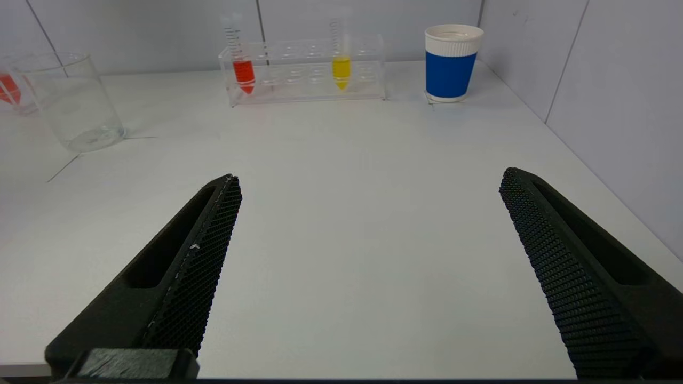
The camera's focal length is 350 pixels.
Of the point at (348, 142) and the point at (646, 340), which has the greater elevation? The point at (646, 340)
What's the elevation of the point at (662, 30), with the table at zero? 13.4 centimetres
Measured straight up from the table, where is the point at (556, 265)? 14.1 centimetres
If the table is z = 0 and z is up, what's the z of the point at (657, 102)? 8.7 centimetres
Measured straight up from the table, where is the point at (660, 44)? 12.5 centimetres
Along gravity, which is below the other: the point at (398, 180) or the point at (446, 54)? The point at (398, 180)
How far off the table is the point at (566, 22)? 11.3 centimetres
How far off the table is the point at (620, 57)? 10.5 centimetres
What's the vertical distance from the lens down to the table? 21.5 centimetres
